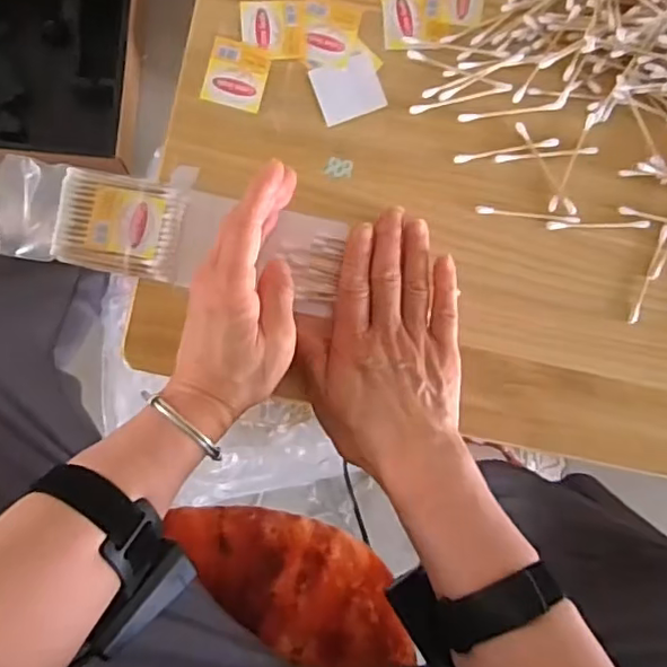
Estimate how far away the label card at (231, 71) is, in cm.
44.0
